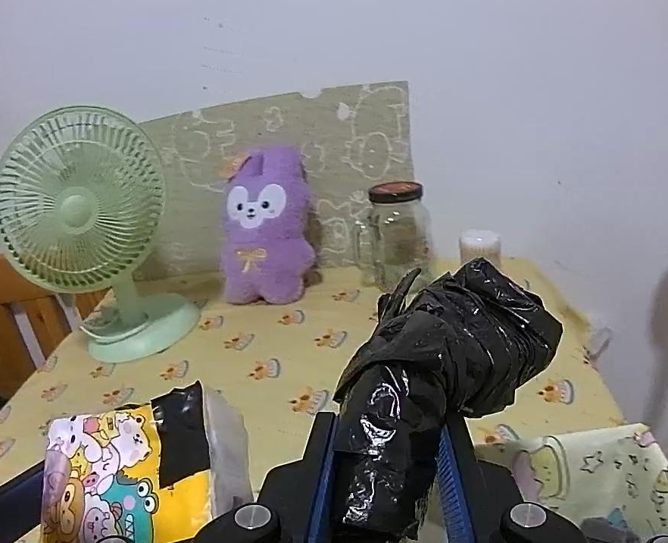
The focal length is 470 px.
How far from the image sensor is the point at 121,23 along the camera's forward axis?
63.5 centimetres

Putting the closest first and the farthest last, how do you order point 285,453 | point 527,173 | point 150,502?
1. point 150,502
2. point 285,453
3. point 527,173

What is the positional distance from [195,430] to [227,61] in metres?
0.66

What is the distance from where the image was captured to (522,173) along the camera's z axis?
2.192ft

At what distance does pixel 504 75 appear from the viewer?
61.8 cm

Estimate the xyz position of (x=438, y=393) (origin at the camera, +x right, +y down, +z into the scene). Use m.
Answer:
(0.025, 0.029, 0.107)

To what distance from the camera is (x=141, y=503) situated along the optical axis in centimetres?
11.4

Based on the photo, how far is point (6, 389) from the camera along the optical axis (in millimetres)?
921

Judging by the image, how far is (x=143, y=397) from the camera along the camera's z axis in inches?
19.17

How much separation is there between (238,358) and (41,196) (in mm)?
303

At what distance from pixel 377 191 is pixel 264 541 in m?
0.56

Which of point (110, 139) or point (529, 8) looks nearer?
point (110, 139)

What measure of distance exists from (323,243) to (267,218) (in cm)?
13.5

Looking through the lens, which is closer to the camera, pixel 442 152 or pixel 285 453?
pixel 285 453

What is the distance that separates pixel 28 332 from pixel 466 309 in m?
1.03

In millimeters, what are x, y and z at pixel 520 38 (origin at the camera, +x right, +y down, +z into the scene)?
(265, -353, 592)

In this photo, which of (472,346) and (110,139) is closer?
(472,346)

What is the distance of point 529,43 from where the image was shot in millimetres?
593

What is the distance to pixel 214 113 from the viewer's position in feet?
2.25

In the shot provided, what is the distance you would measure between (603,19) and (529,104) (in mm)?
196

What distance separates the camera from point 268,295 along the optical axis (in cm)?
65.3

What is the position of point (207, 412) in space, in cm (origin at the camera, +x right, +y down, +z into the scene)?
(-3.7, 4.0, 12.7)

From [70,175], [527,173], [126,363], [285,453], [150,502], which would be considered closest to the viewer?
[150,502]
